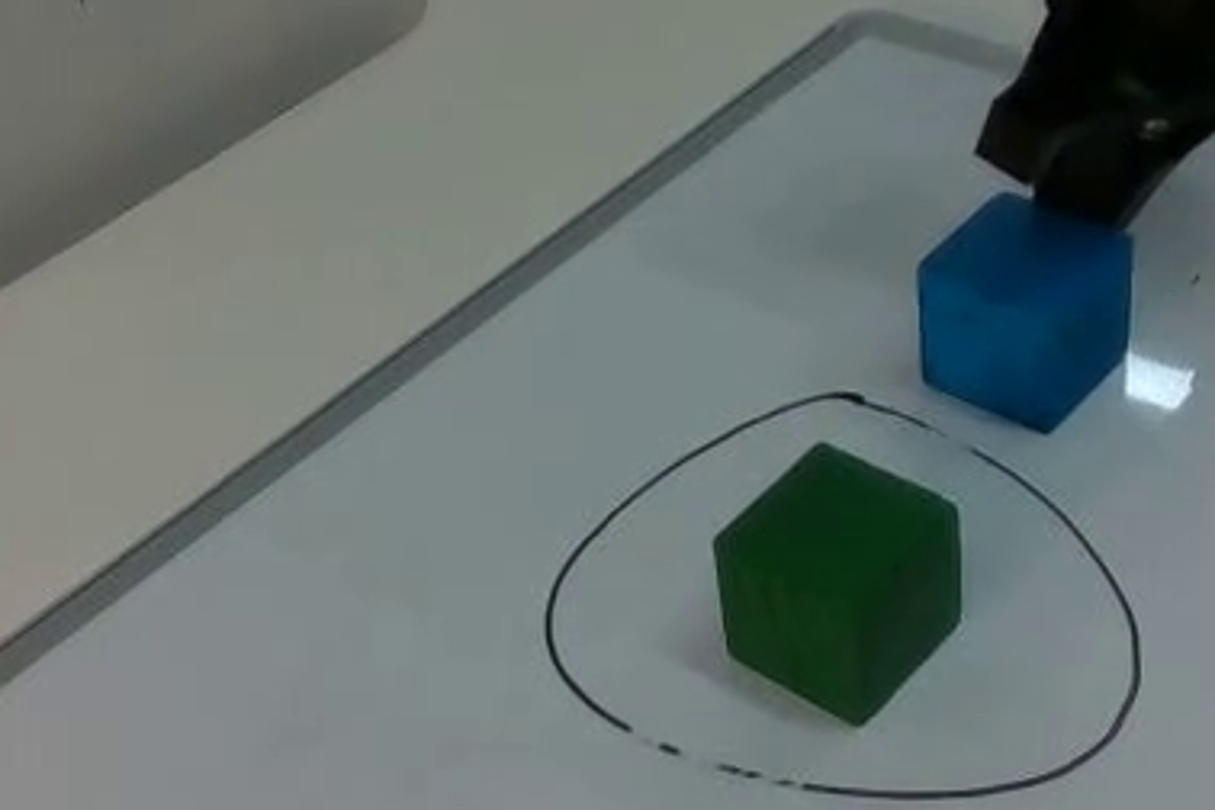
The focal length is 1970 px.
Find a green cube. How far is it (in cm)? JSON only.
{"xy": [843, 573], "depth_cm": 51.8}
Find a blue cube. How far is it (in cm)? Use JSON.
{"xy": [1023, 306], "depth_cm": 60.1}
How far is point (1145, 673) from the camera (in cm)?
54.8
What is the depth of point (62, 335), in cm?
75.5
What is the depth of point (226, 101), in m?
0.880
